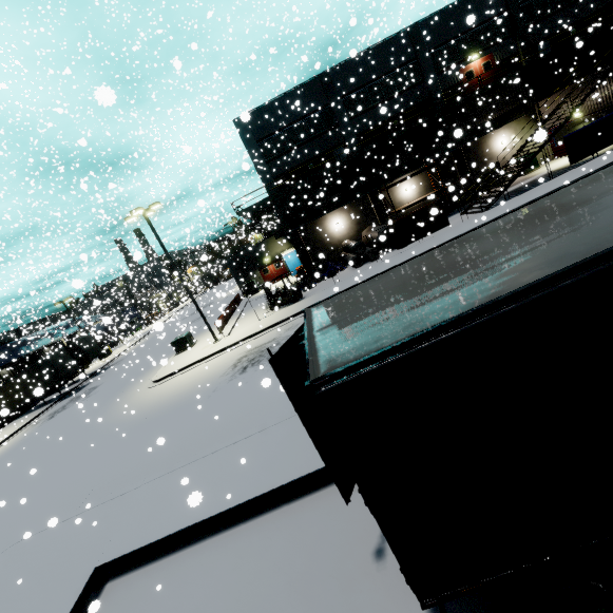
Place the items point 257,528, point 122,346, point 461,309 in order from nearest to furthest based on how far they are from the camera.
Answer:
point 461,309, point 257,528, point 122,346

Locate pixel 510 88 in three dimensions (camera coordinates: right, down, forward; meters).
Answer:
(17.36, -18.69, 29.42)

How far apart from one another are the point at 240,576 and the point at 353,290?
18.8 feet

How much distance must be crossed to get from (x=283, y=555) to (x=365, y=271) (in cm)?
1858

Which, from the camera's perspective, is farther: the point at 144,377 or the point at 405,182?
the point at 405,182

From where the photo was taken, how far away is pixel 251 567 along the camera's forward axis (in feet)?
20.7

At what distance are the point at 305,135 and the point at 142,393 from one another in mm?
24285

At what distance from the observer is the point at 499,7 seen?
1104 inches

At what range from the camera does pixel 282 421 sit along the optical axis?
9737mm

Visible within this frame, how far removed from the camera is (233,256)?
39125 millimetres

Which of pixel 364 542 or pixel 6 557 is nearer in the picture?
pixel 364 542

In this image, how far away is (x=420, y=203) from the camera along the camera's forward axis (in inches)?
1226

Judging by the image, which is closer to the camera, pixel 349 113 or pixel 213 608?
pixel 213 608

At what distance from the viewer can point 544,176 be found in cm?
2560

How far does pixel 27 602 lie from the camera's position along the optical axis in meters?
7.42

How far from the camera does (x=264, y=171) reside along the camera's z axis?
29.6 m

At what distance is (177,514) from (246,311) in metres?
23.5

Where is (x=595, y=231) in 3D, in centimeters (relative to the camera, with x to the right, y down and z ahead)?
(268, -70, 322)

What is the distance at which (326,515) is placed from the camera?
21.8 ft

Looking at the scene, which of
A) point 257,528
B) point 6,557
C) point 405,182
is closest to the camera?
point 257,528

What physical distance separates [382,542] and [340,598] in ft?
3.41

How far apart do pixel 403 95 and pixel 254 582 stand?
33796mm

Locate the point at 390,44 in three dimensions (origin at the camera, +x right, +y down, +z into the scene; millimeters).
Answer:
(6926, -21645, 28159)
